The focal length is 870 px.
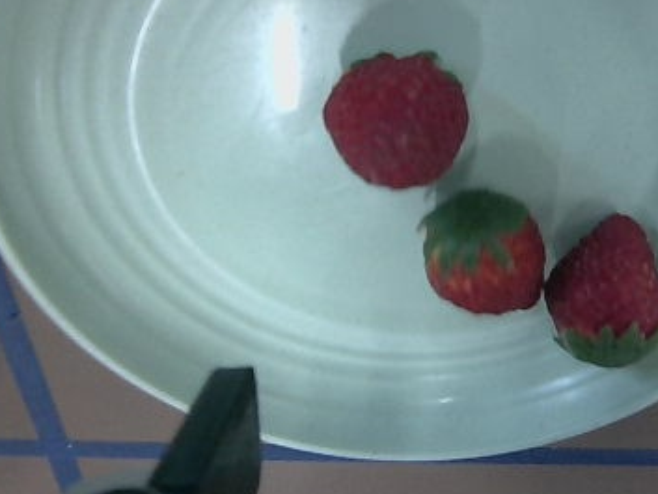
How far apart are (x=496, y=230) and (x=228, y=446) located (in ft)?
0.323

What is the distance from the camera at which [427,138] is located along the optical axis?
0.183 meters

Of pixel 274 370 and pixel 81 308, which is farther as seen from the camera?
pixel 274 370

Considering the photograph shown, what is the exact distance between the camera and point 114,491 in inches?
4.45

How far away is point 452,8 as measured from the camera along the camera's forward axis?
186 mm

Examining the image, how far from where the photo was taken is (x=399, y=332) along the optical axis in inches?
10.00

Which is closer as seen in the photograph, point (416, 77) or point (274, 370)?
point (416, 77)

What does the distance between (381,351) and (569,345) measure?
5.7 cm

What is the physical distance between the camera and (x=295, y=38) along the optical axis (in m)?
0.194

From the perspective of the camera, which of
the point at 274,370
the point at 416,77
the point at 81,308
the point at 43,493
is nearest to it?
the point at 416,77

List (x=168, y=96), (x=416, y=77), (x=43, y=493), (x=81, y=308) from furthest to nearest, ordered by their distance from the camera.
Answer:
1. (x=43, y=493)
2. (x=81, y=308)
3. (x=168, y=96)
4. (x=416, y=77)

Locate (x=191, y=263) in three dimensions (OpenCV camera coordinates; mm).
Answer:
(-36, 4, 240)

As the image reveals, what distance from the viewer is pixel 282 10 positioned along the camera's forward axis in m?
0.189

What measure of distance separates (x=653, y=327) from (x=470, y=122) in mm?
71

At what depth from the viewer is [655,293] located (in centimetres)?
21.2

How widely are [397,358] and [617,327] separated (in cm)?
6.9

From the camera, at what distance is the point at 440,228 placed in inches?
8.53

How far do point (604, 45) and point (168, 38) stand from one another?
0.097 metres

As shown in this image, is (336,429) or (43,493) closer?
(336,429)

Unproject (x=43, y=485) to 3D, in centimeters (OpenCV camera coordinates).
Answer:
(-10.2, 8.5, 33.7)

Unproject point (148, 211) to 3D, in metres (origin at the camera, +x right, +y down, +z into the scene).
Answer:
(-0.045, -0.009, 0.228)

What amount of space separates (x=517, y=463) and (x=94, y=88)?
7.71 inches

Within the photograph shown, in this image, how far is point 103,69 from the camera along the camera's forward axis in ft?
0.654
